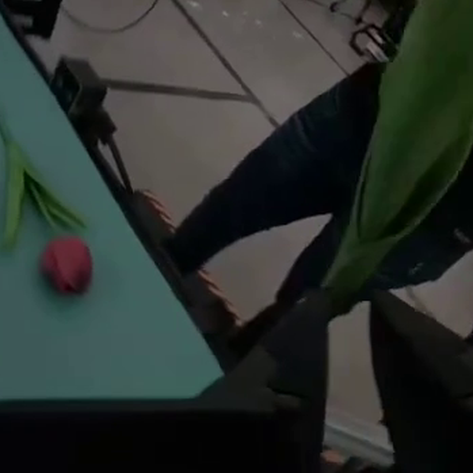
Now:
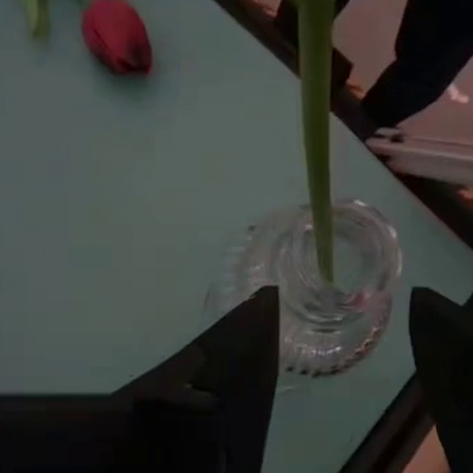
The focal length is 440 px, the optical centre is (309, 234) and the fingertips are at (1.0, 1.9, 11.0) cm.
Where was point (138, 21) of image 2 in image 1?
[90, 259]
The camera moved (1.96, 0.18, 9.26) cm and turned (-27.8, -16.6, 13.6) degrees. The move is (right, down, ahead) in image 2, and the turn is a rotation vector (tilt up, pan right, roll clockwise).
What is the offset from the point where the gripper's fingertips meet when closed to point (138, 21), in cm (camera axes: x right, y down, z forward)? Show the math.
Match in image 1: (90, 259)
Lens distortion: small
Without the rotation = (90, 259) rotated by (27.8, 16.6, -13.6) degrees = (210, 79)
Disparity in x = 210 − 138 = 72 px
Pixels from centre = 210 − 309 = -99 px
Depth = (focal length × move right − pixels from centre × move ahead) / disparity = (440 × 1.96 − (-99) × 9.26) / 72 = (862.4 − (-916.74)) / 72 = 1779.14 / 72 = 24.7 cm
Right of the camera ≈ -9.7 cm
Down from the camera ≈ -12.1 cm
Offset = (right, down, depth) − fingertips = (-9.7, -12.1, 24.7) − (1.0, 1.9, 11.0) = (-10.7, -14.0, 13.7) cm
Between the fingers? no
